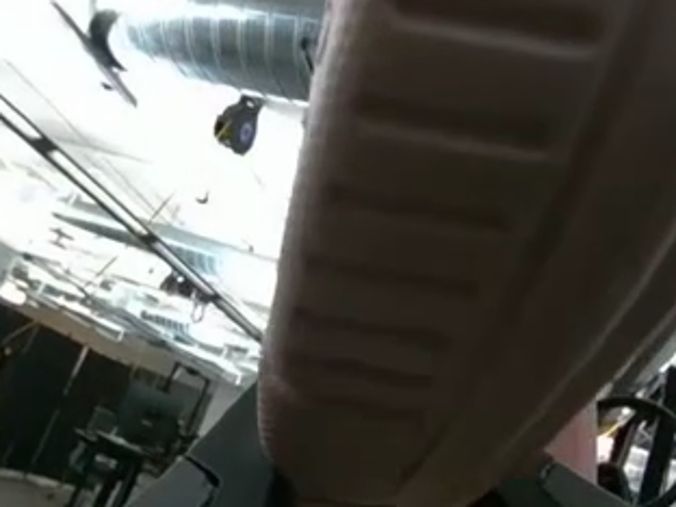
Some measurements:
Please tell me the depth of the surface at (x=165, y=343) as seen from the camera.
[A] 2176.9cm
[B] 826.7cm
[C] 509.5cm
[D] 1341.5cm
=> [C] 509.5cm
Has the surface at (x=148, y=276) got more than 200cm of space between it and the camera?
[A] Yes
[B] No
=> [A] Yes
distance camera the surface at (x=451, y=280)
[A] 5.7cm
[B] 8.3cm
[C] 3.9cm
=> [A] 5.7cm
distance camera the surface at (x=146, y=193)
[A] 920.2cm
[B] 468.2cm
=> [B] 468.2cm
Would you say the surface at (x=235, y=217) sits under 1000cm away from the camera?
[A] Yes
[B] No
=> [A] Yes
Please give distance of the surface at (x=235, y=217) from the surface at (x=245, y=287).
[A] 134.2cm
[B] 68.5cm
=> [B] 68.5cm
